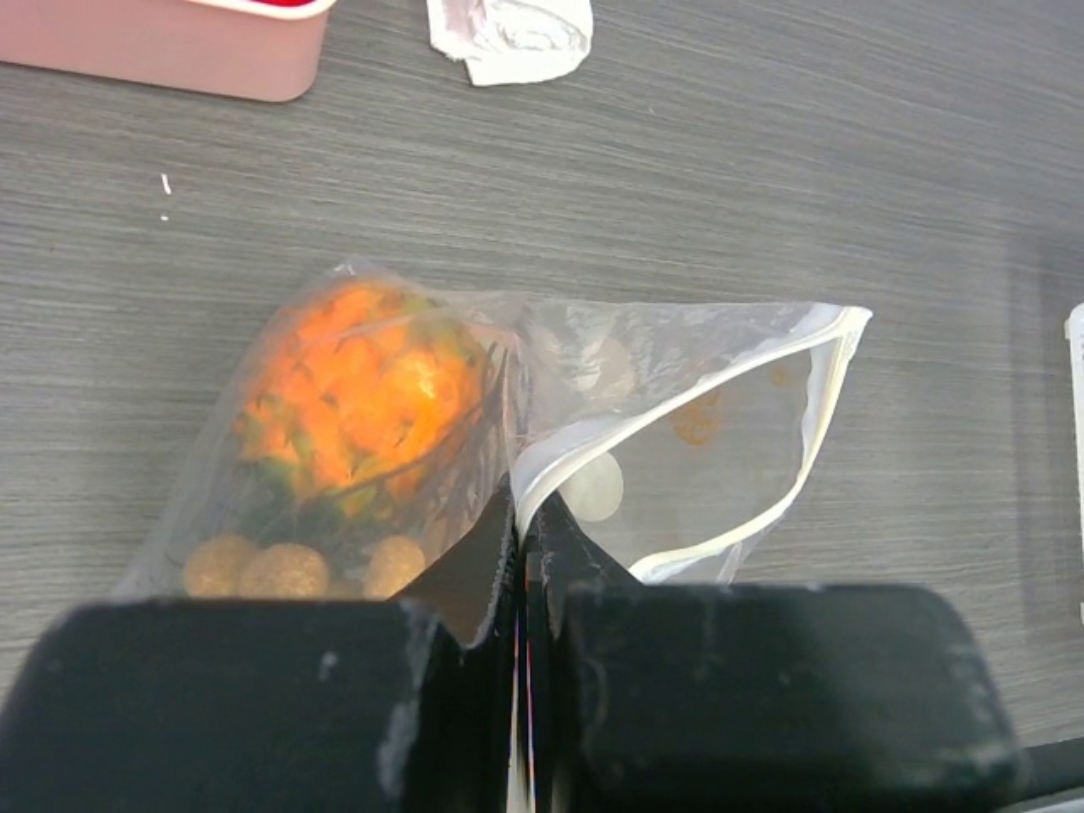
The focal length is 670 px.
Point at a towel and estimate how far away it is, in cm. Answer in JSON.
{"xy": [510, 41], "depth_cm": 37.2}
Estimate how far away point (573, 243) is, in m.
0.404
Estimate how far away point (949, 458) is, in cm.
49.3
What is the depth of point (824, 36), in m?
0.509
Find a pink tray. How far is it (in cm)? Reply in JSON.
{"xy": [254, 49], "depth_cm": 29.7}
